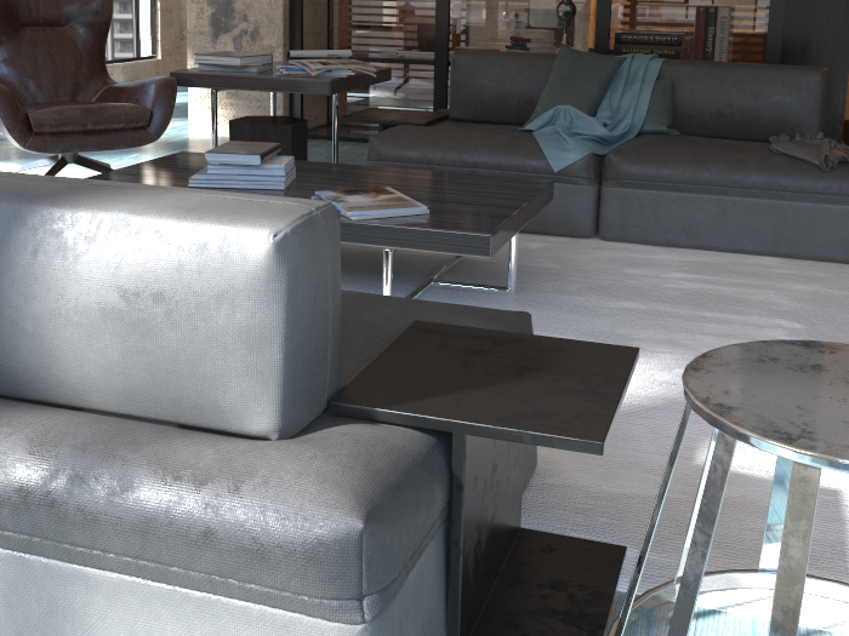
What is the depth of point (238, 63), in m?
5.024
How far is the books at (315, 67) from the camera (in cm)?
493.1
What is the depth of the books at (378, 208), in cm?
331.1
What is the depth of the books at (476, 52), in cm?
663.0
